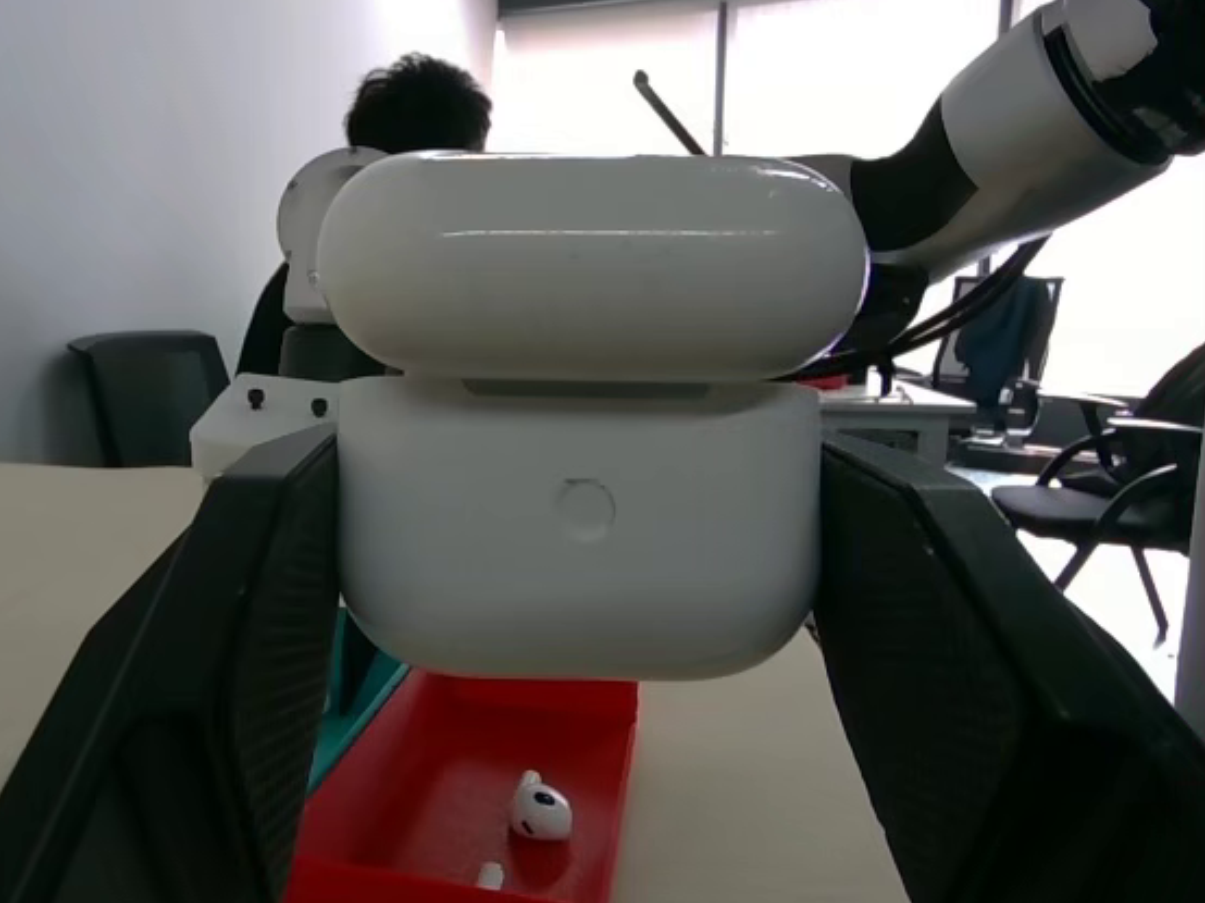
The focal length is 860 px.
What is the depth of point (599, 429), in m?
0.087
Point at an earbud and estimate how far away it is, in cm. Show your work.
Location: (540, 812)
Endpoints: (540, 777), (540, 840)
Apparent size = 840 - 777 = 63 px
Physical size ≈ 2.2 cm
Distance = focal length × physical size / apparent size = 860 × 2.2 / 63 = 30.0 cm
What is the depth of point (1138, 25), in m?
0.279
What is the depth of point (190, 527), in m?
0.073
